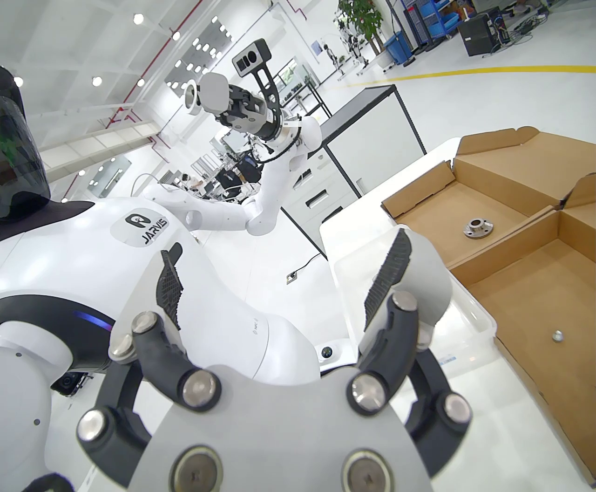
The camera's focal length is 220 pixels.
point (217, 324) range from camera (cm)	40
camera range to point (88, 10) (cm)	293
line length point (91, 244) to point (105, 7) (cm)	518
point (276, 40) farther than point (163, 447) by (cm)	463
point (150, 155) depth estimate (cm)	571
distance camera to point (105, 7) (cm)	304
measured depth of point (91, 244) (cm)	30
